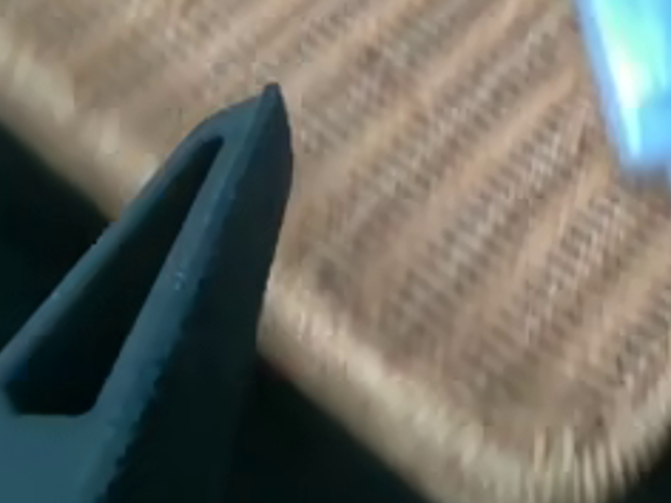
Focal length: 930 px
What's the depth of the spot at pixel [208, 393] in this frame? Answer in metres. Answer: 0.104 metres
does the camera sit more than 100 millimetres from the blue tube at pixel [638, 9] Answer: Yes
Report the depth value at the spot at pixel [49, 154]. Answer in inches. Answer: 11.6 inches
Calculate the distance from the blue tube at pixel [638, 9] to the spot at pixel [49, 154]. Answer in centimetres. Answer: 17.9 centimetres
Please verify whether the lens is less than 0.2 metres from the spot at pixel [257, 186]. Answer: Yes
